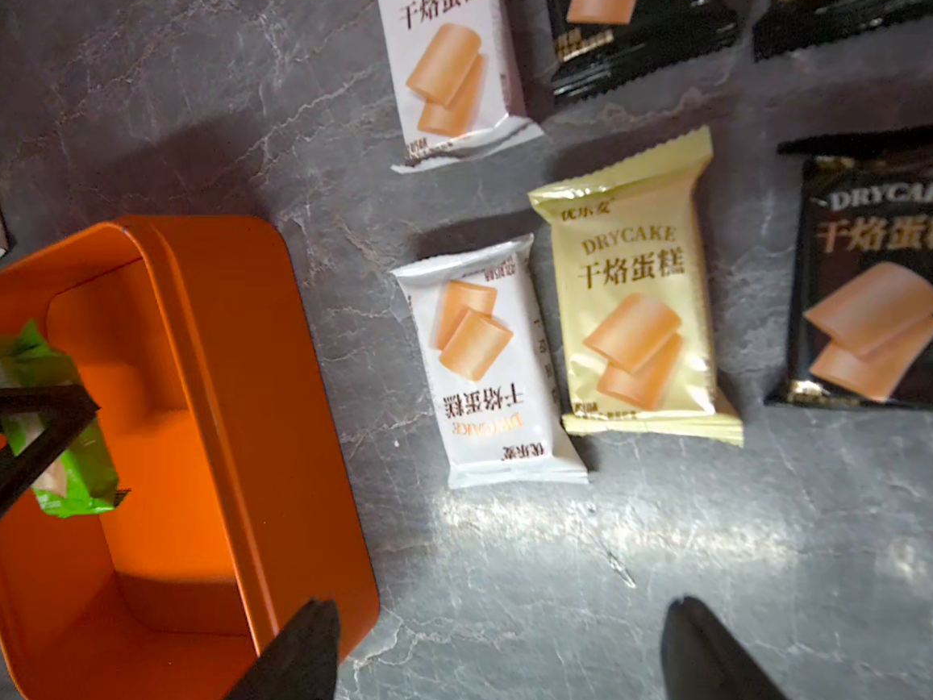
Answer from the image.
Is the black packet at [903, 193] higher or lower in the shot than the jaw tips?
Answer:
higher
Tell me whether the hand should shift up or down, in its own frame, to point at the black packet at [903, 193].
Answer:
up
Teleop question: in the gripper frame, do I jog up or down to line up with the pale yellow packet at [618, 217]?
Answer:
up
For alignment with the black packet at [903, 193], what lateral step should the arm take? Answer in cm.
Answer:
right: 9.8cm
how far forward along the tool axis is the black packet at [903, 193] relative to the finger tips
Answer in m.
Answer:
around 0.069m
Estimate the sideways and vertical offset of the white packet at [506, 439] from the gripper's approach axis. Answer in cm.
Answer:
right: 0.3cm, then down: 2.9cm
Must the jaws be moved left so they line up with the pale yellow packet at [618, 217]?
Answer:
no
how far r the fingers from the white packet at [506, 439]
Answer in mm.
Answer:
around 96mm
